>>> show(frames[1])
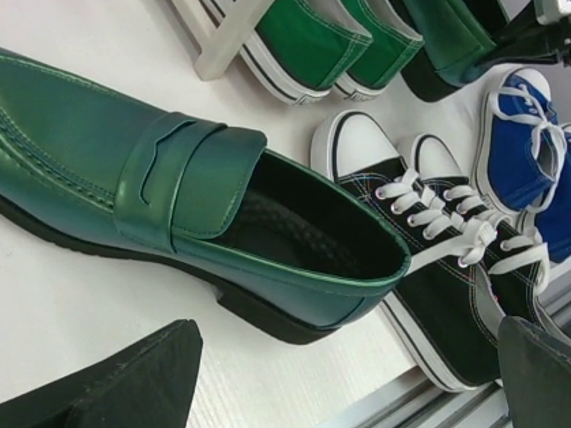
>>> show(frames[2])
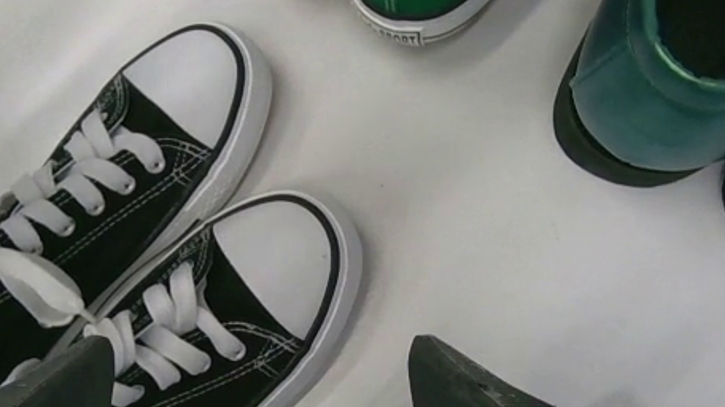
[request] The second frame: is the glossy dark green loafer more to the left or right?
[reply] right
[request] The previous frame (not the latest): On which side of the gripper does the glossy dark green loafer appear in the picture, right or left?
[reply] left
